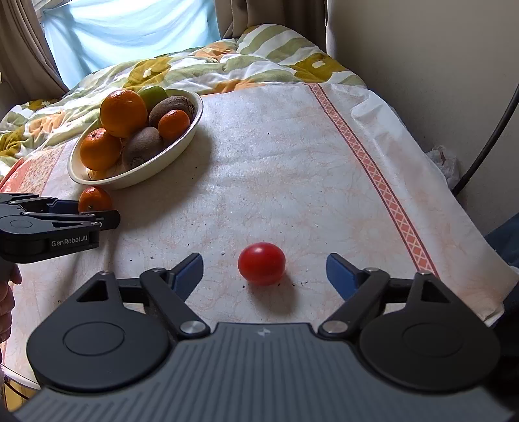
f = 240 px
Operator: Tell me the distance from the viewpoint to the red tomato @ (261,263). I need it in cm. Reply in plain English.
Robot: Maybe 16.0 cm.
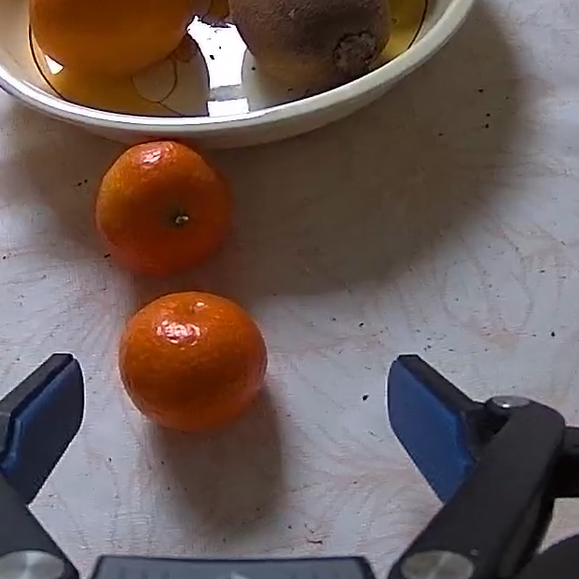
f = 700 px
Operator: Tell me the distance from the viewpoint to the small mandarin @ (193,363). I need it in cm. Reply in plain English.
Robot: Maybe 16.4 cm.
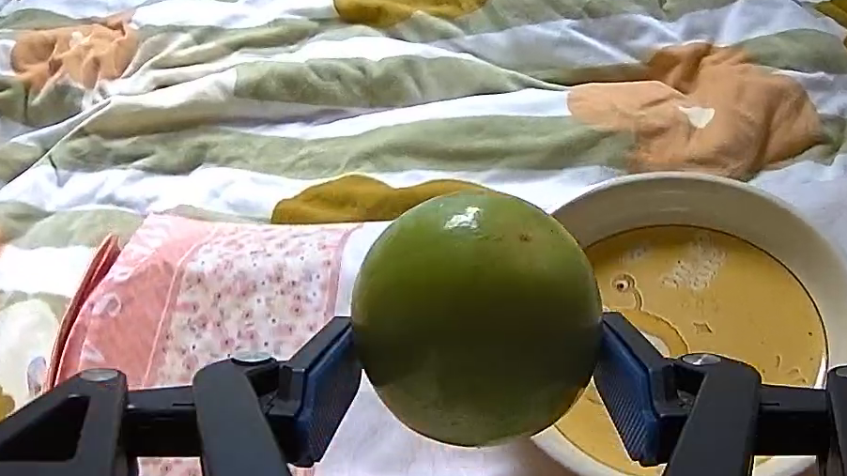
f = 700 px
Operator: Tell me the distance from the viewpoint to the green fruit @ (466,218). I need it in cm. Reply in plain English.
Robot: Maybe 12.8 cm.
